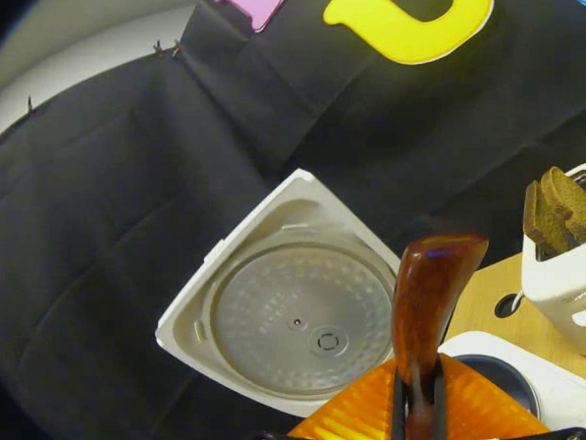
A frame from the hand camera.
What's the camera's distance to the spot at pixel 409,370? about 10.0 cm
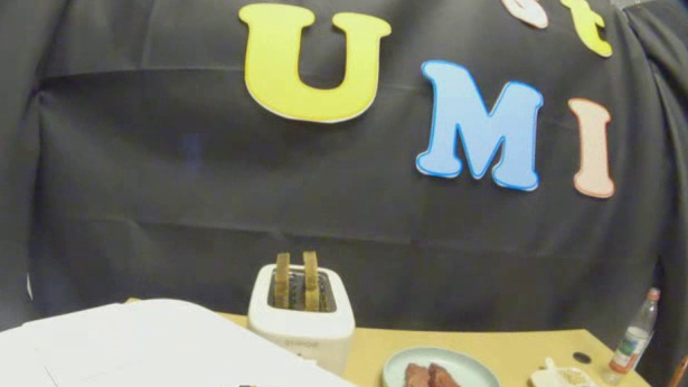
What's the camera's distance to the spot at pixel 473,86? about 85.3 cm
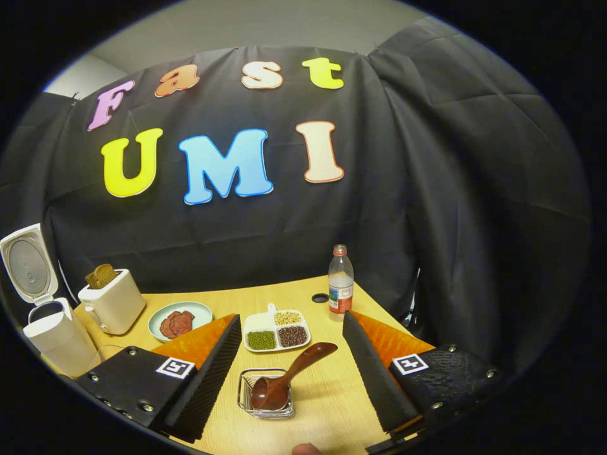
What's the camera's distance to the spot at pixel 151,119? about 58.8 cm
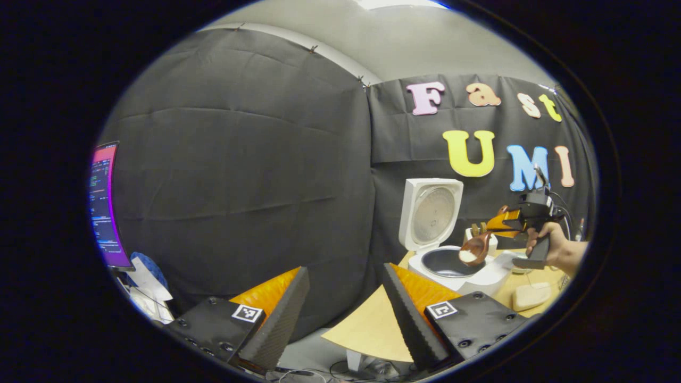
What's the camera's distance to the spot at pixel 235,186? about 54.7 cm
